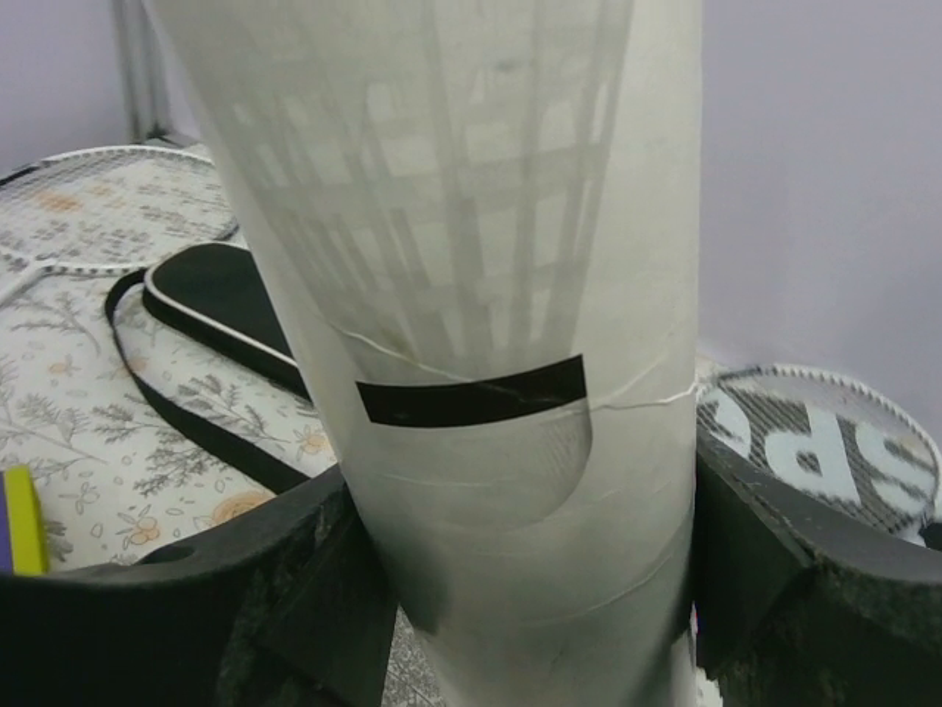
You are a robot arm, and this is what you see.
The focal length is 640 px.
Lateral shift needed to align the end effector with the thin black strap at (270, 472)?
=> 17.0 cm left.
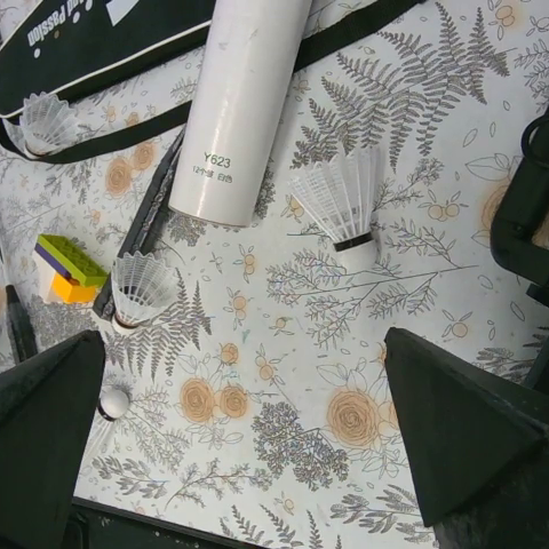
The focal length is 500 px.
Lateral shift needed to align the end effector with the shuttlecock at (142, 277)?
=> 9.1 cm left.
